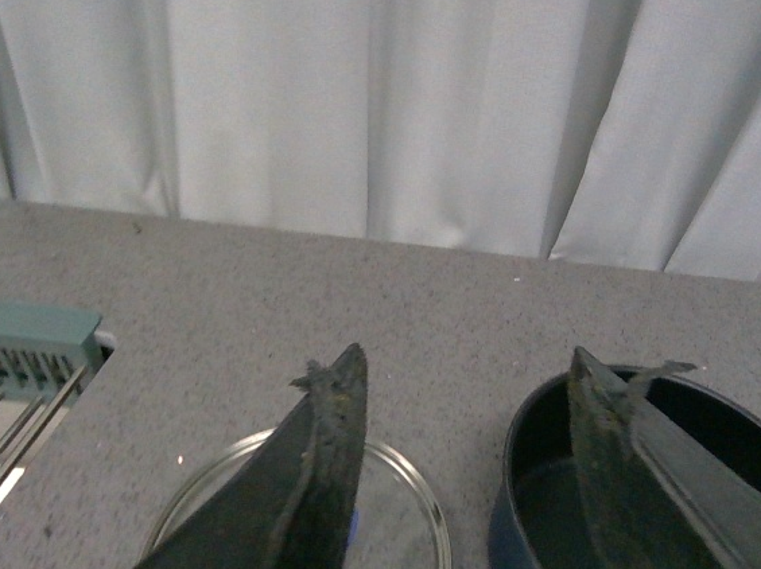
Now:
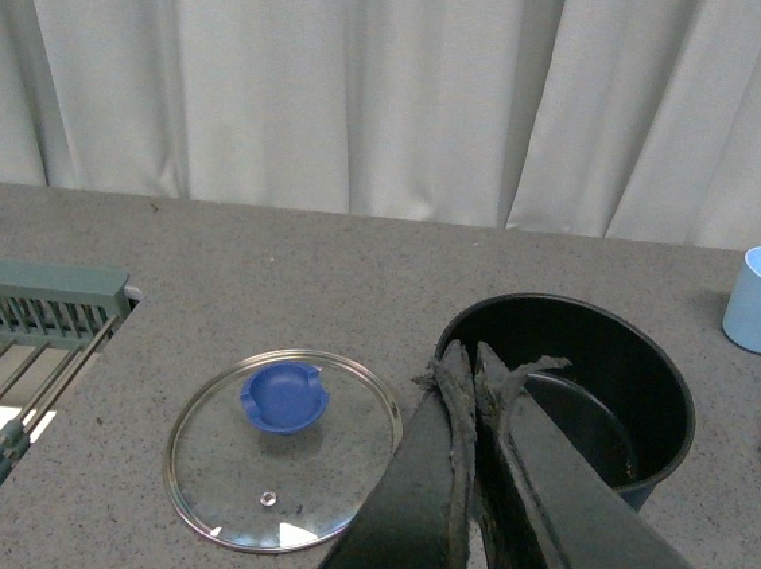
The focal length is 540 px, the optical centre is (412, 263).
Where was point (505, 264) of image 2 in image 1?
[554, 305]
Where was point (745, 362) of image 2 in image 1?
out of view
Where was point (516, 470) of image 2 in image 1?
on the gripper
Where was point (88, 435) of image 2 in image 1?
[30, 554]
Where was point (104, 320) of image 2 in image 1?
[70, 372]
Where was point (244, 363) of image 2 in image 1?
[242, 445]
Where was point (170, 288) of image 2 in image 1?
[151, 334]
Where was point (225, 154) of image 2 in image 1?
[222, 167]
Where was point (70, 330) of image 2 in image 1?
[29, 380]
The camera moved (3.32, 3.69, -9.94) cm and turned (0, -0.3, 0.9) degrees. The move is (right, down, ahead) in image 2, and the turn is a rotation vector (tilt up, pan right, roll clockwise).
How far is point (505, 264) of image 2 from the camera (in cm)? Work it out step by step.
Same point in image 1: (554, 305)
Lens distortion: small
Corrected for the turn = (554, 305) rotated by (0, 0.3, -0.9) degrees = (558, 303)
Shift in x = 558 − 505 = 53 px
Pixels from centre = 558 − 412 = 146 px
Depth = (focal length × move right − pixels from centre × move ahead) / shift = (540 × 3.32 − 146 × (-9.94)) / 53 = (1792.8 − (-1451.24)) / 53 = 3244.04 / 53 = 61.2 cm
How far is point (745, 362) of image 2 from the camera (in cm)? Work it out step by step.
Same point in image 1: out of view, so can't triangulate
Depth by eye ≈ 50.9 cm
